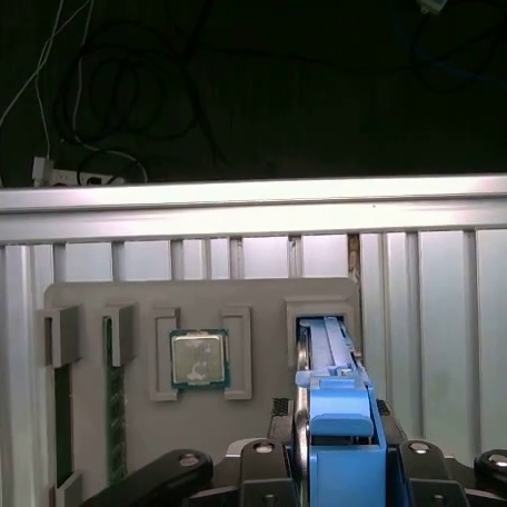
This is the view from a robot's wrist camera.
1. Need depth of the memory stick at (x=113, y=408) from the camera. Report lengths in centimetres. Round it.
27 cm
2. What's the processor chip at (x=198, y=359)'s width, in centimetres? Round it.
4 cm
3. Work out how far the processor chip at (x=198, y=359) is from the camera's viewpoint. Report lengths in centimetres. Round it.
28 cm
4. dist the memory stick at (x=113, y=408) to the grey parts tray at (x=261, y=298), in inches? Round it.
4 in
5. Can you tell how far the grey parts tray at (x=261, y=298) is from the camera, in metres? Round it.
0.29 m
